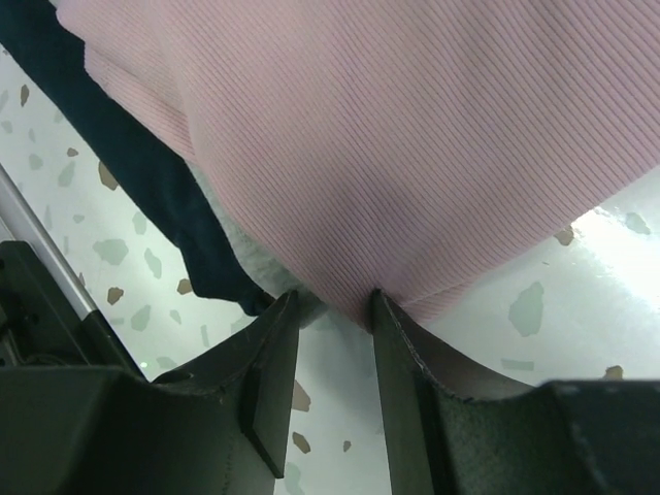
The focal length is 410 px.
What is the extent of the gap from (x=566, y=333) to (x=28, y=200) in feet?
0.93

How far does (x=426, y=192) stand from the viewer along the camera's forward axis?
12.4 cm

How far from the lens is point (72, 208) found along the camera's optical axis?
222 mm

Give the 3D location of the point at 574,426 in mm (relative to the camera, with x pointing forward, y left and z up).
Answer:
(31, -18, -13)

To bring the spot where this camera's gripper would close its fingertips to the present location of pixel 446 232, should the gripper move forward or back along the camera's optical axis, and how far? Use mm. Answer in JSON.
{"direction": "back", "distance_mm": 23}

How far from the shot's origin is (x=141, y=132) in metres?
0.17

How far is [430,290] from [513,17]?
3.29 inches

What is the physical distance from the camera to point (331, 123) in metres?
0.12

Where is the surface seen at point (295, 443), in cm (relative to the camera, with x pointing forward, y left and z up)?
(17.8, 1.9, -8.4)

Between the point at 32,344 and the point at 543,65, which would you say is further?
the point at 32,344

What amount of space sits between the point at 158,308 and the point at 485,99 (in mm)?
174

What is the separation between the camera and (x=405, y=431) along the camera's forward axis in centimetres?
8.1

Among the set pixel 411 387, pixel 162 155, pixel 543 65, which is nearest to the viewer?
pixel 411 387

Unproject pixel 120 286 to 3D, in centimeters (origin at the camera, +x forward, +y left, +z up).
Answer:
(21.1, 11.4, -1.7)

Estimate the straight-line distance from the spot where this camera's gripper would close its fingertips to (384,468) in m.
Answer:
0.07

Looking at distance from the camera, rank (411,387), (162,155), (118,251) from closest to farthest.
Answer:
(411,387), (162,155), (118,251)

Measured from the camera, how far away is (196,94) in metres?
0.13

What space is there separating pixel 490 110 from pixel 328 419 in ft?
0.44

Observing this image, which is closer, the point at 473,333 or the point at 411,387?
the point at 411,387

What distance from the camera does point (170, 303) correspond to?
0.655 ft

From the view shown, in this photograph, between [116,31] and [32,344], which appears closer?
[116,31]

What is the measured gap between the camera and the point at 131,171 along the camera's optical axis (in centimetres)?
16.6

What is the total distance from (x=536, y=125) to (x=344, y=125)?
55 mm

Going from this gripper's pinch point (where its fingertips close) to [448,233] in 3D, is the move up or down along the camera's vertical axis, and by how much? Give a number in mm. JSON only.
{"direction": "up", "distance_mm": 24}

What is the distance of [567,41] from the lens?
0.10 metres

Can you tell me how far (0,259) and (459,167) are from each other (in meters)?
0.25

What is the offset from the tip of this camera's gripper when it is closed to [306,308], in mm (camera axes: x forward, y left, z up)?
(10, 11, -4)
